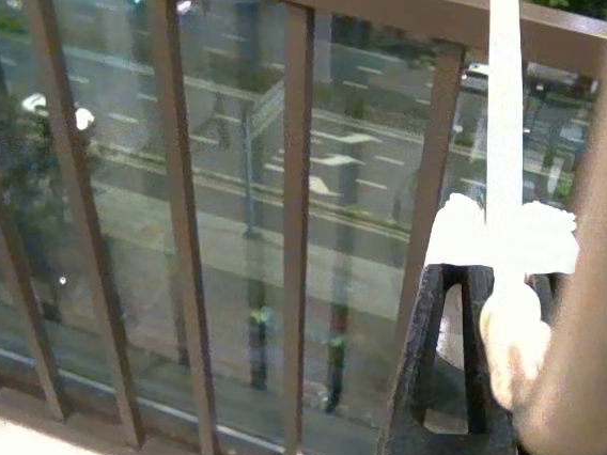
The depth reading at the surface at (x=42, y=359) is 110cm.
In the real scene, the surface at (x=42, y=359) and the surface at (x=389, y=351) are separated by 56cm, point to point.
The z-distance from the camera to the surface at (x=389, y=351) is 81cm.
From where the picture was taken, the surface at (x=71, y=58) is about 75cm away.
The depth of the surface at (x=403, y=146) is 63cm.
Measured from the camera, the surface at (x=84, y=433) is 118cm away.
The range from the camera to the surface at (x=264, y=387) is 96cm.
